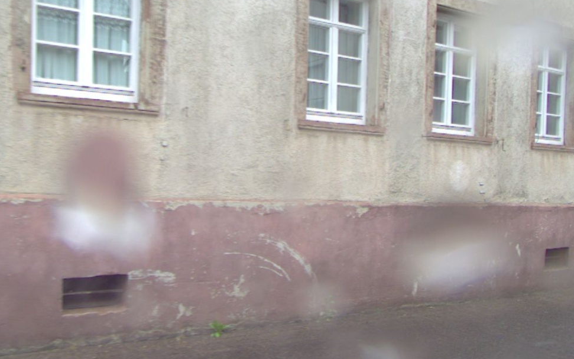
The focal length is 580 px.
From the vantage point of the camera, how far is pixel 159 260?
505cm

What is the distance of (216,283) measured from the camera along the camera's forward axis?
548cm

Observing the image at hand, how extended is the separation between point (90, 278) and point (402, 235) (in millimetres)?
3763

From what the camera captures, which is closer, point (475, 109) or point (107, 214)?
point (107, 214)

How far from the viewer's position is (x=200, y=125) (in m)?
5.41

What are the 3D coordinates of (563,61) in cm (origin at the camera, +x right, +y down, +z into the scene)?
(407, -168, 958)

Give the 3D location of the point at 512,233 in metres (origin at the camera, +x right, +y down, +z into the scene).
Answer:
(3.00, 0.71, 8.46)

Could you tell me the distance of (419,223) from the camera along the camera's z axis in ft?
23.8

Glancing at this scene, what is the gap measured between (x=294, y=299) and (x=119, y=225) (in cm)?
208

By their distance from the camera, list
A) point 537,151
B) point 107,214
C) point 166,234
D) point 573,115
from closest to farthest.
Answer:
point 107,214
point 166,234
point 537,151
point 573,115

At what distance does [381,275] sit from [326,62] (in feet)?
7.86

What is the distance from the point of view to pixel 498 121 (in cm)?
827

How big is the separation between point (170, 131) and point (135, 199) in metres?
0.69

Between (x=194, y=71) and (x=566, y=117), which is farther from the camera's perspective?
(x=566, y=117)

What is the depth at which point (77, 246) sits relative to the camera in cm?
457

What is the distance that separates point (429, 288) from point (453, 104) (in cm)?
253

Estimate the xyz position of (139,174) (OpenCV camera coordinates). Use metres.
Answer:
(-1.31, -0.04, 5.04)

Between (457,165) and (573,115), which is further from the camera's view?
(573,115)

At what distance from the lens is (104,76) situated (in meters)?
5.14

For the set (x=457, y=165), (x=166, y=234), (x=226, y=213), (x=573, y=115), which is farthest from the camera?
(x=573, y=115)

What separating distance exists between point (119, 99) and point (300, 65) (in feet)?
6.53

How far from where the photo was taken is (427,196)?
7.44m

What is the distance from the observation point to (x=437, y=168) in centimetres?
755
